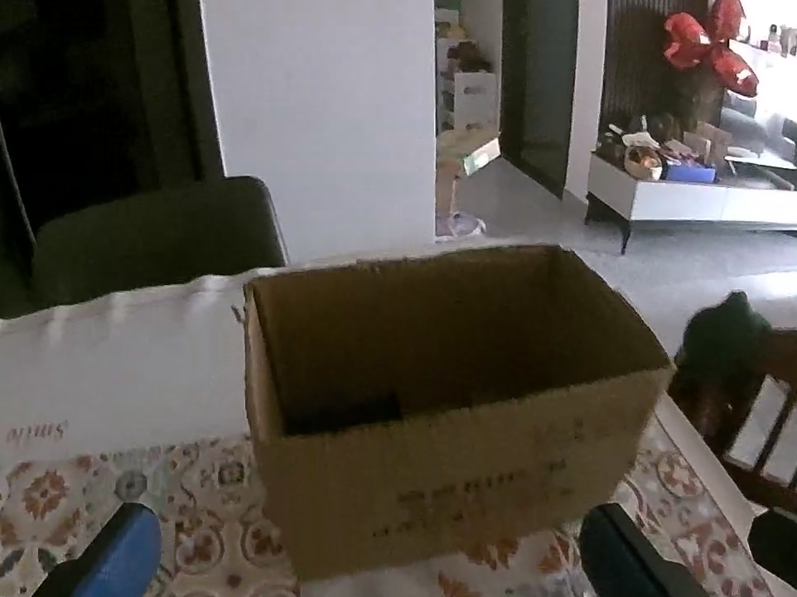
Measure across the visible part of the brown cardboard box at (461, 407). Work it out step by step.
Physical span ≈ 19.8 cm
Edge pixels: (435, 256), (485, 541)
Span in pixels = √((485 − 435)² + (541 − 256)²) = 289 px
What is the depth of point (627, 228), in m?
2.107
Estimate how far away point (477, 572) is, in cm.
32.3
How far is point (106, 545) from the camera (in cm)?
8.7
